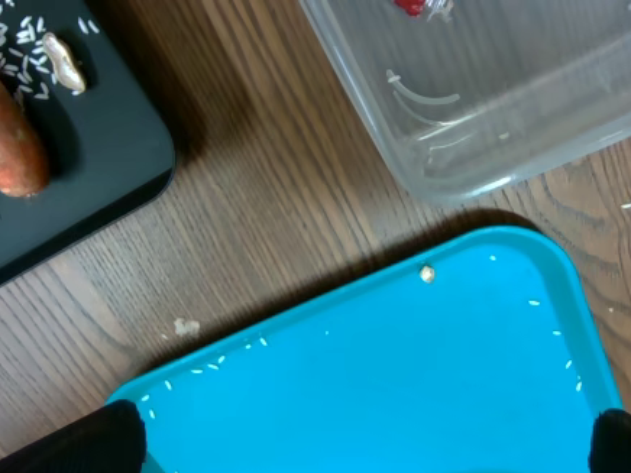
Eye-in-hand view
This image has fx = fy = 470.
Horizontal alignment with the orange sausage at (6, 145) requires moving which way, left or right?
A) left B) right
A
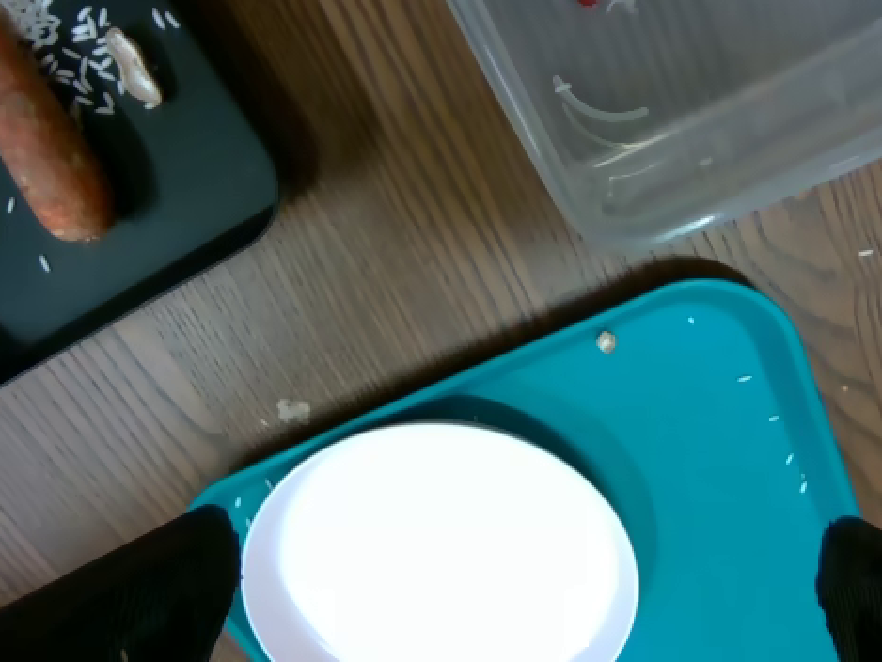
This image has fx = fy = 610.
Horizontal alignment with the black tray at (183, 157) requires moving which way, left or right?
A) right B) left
B
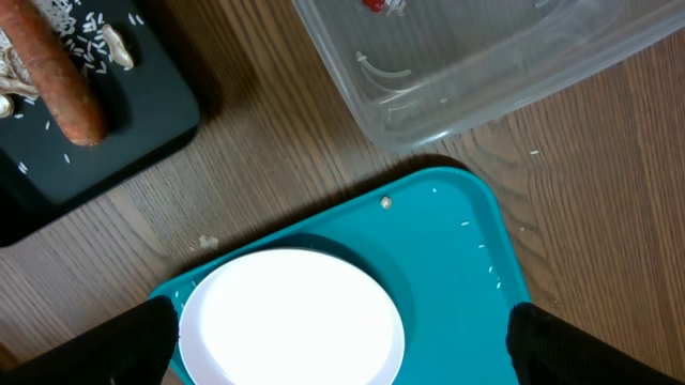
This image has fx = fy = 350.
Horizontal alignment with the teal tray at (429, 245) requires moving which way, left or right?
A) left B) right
B
